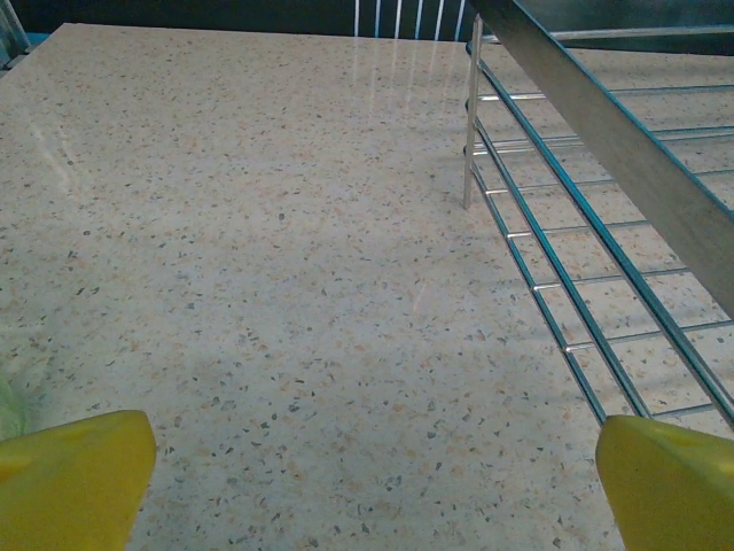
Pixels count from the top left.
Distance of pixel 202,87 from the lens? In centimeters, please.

33.0 centimeters.

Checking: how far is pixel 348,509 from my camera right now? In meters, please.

0.150 meters.

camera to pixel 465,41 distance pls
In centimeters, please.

41.0 centimeters.

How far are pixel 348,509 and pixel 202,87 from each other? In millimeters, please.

306 millimeters.

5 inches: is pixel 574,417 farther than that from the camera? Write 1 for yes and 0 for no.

1

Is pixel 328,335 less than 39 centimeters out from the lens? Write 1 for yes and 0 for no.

1

